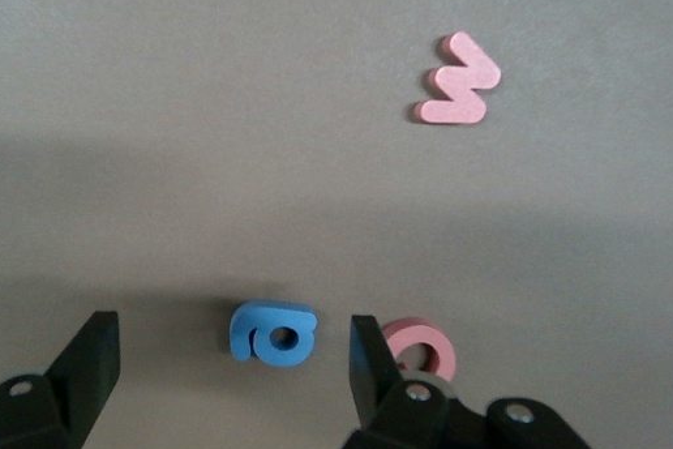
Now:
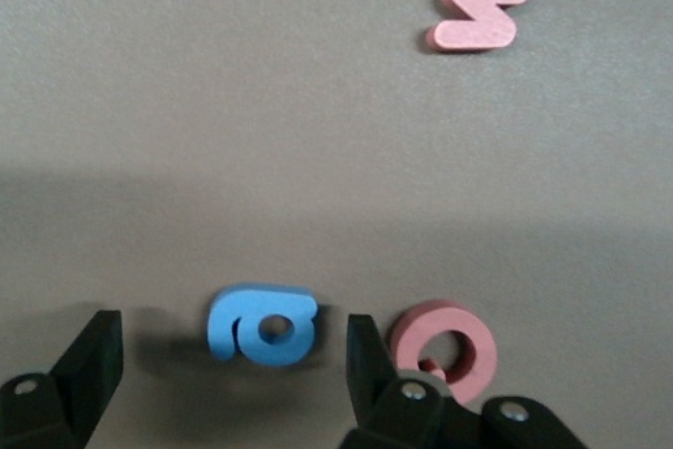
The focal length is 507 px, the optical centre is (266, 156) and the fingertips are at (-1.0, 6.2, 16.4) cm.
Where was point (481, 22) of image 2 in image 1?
[459, 103]
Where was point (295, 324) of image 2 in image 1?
[299, 334]
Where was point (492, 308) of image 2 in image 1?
[456, 325]
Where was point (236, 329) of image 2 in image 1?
[252, 336]
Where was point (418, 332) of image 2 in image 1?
[394, 344]
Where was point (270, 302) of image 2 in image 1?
[280, 316]
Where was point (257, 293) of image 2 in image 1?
[270, 309]
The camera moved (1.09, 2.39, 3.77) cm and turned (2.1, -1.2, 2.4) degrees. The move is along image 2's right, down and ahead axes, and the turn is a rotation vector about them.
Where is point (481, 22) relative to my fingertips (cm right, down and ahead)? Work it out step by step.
In image 1: (459, 103)
Lens distortion: small
Corrected for the turn = (459, 103) rotated by (-2.1, 1.2, -2.4) degrees = (469, 113)
Shift in y = 113 - 22 = 91 px
Pixels from centre = 113 - 156 = -43 px
Depth = (focal length * move down - pixels from centre * move ahead) / shift = (507 * 2.39 - (-43) * 3.77) / 91 = (1211.73 - (-162.11)) / 91 = 1373.84 / 91 = 15.1 cm
Right of the camera = (x - centre x) * depth / focal length = (481 - 266) * 15.1 / 507 = 6.4 cm
Down from the camera = (y - centre y) * depth / focal length = (22 - 156) * 15.1 / 507 = -4.0 cm
Offset = (right, down, depth) - fingertips = (6.4, -4.0, 15.1) - (-1.0, 6.2, 16.4) = (7.4, -10.2, -1.3) cm
Between the fingers? no
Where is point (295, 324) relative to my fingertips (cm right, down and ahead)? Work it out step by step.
In image 1: (299, 334)
Lens distortion: small
Corrected for the turn = (299, 334) rotated by (-2.1, 1.2, -2.4) degrees = (318, 354)
Shift in y = 354 - 324 = 30 px
Pixels from centre = 354 - 156 = 198 px
Depth = (focal length * move down - pixels from centre * move ahead) / shift = (507 * 2.39 - 198 * 3.77) / 30 = (1211.73 - 746.46) / 30 = 465.27 / 30 = 15.5 cm
Right of the camera = (x - centre x) * depth / focal length = (295 - 266) * 15.5 / 507 = 0.9 cm
Down from the camera = (y - centre y) * depth / focal length = (324 - 156) * 15.5 / 507 = 5.1 cm
Offset = (right, down, depth) - fingertips = (0.9, 5.1, 15.5) - (-1.0, 6.2, 16.4) = (1.9, -1.1, -0.9) cm
Between the fingers? maybe
